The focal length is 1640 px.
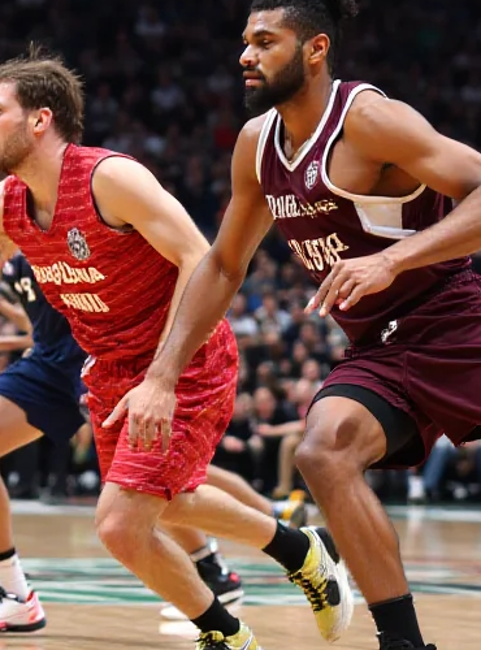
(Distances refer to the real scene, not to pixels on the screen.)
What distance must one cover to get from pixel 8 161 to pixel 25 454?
9.41 metres

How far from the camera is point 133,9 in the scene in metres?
22.7

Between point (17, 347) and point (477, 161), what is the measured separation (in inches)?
157

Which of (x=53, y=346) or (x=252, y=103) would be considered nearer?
(x=252, y=103)

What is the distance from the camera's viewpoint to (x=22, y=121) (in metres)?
5.33

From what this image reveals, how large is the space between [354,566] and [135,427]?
70 cm

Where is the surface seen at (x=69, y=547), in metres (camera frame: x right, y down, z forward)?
(-1.03, 1.35, 9.96)

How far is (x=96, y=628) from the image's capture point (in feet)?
21.1

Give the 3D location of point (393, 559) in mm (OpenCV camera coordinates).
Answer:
(412, 633, 4467)

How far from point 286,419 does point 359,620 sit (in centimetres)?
804

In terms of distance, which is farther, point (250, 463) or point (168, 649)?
point (250, 463)

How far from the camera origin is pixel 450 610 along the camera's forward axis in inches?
283

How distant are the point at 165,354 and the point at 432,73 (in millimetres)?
18447

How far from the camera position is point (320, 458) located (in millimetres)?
4390

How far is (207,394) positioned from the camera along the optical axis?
5.20m

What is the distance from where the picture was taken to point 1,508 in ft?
21.3

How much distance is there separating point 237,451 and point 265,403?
0.52m

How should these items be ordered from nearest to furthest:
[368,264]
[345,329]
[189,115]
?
1. [368,264]
2. [345,329]
3. [189,115]

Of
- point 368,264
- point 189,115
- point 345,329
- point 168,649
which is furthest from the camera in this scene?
point 189,115

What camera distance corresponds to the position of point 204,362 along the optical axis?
5227 millimetres

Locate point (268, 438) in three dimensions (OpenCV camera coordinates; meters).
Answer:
(0.25, 1.02, 14.72)

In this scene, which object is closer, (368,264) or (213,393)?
(368,264)

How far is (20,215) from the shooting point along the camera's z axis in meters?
5.37
